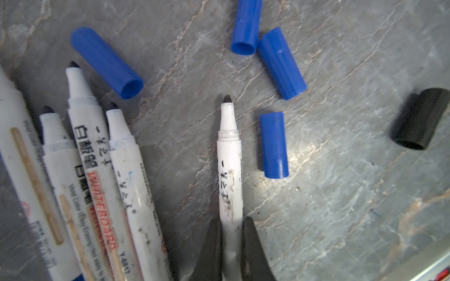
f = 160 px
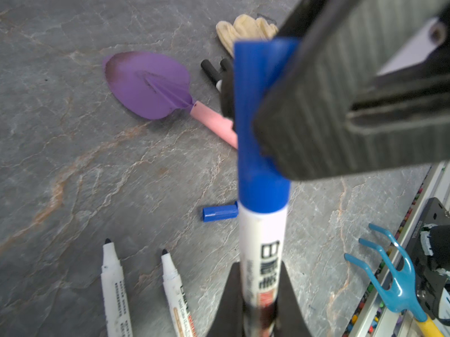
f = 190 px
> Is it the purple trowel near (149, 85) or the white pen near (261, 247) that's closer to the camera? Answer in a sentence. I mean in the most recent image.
Of the purple trowel near (149, 85) and the white pen near (261, 247), the one in front from the camera's view is the white pen.
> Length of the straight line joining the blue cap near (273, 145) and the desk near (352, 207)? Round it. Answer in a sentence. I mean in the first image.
Measured in 3D, the distance from the blue cap near (273, 145) to the desk near (352, 207) is 7 cm.
